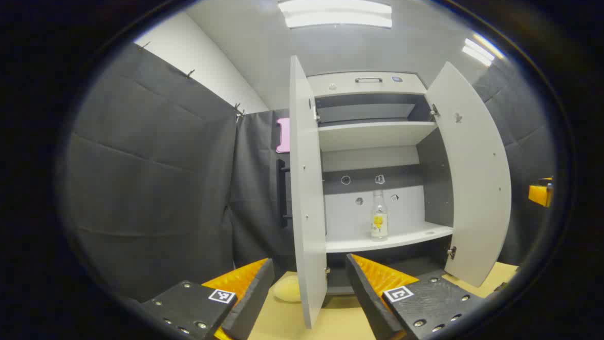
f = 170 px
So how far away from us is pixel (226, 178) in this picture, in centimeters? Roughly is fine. 115 centimeters
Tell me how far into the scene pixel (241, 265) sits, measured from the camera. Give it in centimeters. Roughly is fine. 98 centimeters
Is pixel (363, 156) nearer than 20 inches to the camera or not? No
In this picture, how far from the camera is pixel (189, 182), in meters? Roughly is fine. 0.83 meters
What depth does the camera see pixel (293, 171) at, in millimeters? 235 millimeters
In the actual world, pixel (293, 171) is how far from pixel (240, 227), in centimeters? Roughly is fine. 105 centimeters
